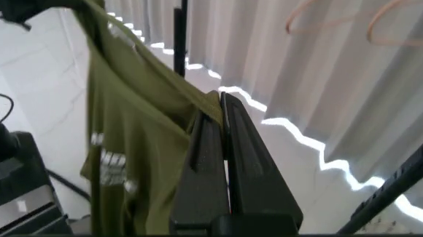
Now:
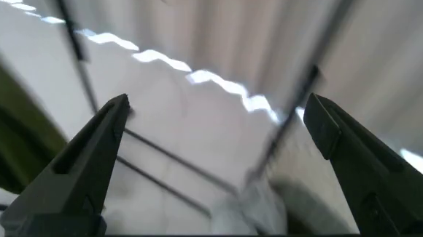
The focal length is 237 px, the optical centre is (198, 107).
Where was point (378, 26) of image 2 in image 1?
out of view
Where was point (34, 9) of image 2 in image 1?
[145, 34]
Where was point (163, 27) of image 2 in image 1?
[252, 65]
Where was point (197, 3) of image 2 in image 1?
[292, 48]
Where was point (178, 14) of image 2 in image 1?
[270, 55]
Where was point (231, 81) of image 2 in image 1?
[312, 131]
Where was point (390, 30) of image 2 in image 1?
out of view
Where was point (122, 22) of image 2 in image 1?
[215, 55]
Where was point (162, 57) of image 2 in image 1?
[244, 92]
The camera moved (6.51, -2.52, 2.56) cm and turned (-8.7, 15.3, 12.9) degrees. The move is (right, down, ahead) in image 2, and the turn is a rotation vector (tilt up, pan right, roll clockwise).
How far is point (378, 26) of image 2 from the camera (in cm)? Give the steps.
In image 1: out of view, so can't triangulate
Depth ~ 87.9 cm
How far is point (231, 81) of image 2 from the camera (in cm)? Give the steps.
In image 1: (312, 131)
Lens distortion: small
Without the rotation = (312, 131) rotated by (8.7, -15.3, -12.9) degrees = (240, 77)
Parallax in x = 240 - 231 = 9 px, too small to triangulate
Depth ~ 138.2 cm
